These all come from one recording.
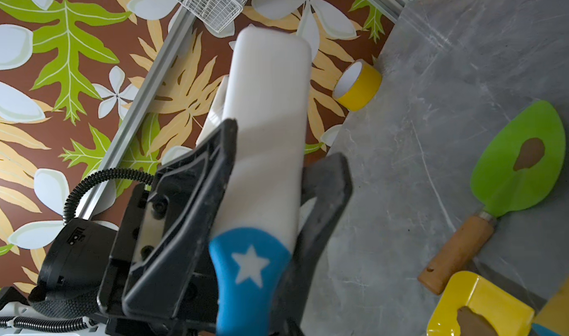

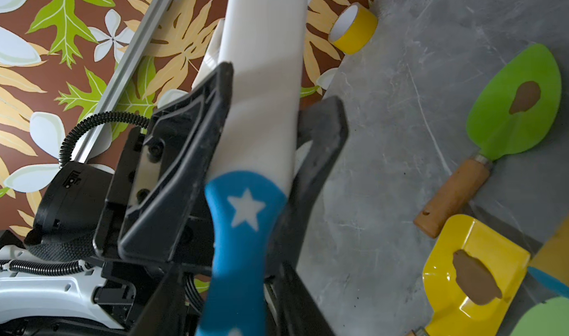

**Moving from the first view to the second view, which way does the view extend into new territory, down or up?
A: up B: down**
B

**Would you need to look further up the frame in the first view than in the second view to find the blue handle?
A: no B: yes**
A

